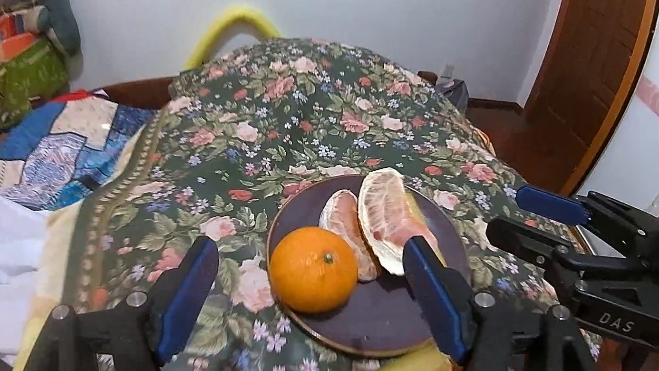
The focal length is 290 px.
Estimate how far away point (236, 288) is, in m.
0.223
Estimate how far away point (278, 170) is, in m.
0.390
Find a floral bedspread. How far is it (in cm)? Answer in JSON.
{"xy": [275, 117], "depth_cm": 46.8}
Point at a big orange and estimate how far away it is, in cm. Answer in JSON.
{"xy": [312, 265], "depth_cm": 19.2}
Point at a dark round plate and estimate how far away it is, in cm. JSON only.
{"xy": [381, 321], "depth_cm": 21.5}
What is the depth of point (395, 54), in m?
1.535
